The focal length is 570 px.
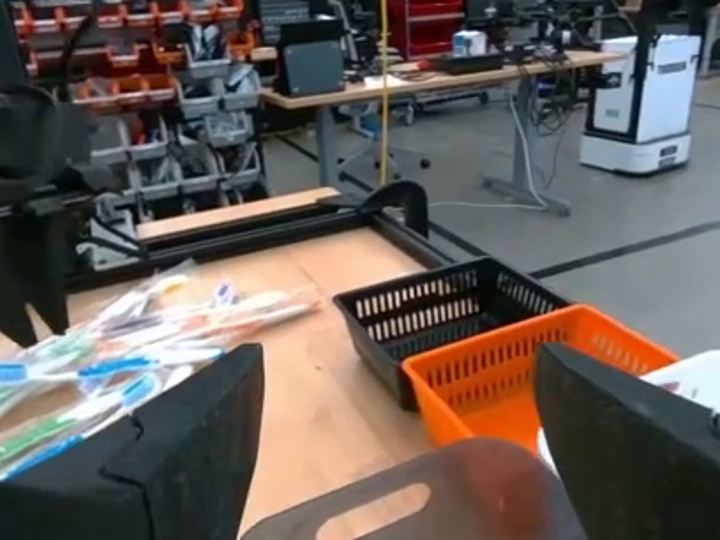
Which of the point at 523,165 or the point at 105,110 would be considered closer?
the point at 105,110

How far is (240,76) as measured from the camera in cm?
215.4

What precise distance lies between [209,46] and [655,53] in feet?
8.17

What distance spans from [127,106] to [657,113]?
291.6 centimetres

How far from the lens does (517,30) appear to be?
3.21 metres

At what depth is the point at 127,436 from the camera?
67 millimetres

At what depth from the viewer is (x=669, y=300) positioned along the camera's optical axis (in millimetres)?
2179

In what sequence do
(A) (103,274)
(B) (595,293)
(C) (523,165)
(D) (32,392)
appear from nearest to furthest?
(D) (32,392)
(A) (103,274)
(B) (595,293)
(C) (523,165)

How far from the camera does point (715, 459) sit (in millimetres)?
63

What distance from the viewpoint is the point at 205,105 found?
2120 mm

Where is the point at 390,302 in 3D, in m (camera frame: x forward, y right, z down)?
(0.475, 0.025, 0.027)

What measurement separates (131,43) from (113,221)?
158.5 cm

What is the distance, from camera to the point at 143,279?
63.2 cm

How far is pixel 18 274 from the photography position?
32.5 cm

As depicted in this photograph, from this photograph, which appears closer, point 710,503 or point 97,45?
point 710,503

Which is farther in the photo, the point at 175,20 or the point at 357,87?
the point at 357,87

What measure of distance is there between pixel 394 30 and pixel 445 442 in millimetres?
5052

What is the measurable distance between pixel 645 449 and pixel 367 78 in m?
2.48

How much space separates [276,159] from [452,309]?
3.79 meters

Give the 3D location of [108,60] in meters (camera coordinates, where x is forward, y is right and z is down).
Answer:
(2.016, -0.910, -0.755)

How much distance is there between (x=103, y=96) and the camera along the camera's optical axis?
203.3 centimetres

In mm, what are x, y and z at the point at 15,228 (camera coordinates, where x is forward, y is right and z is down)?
(320, -199, -24)

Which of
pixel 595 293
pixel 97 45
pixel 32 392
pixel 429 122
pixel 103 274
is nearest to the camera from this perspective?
pixel 32 392
